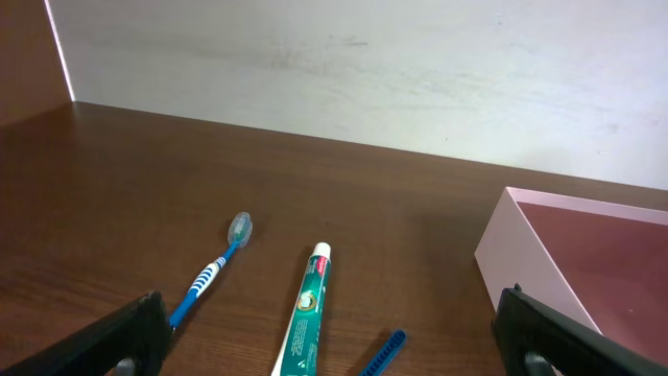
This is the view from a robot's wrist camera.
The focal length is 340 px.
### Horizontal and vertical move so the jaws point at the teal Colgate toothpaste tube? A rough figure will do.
Move the gripper 3 cm to the left and 14 cm down.

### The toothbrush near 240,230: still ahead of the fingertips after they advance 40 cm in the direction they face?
No.

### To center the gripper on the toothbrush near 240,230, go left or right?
I'm going with left.

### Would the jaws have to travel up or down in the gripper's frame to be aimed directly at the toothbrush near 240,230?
To aim directly at the toothbrush near 240,230, the end effector must shift, in its own frame, down.

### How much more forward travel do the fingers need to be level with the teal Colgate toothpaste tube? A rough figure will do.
Roughly 10 cm ahead of the tips.

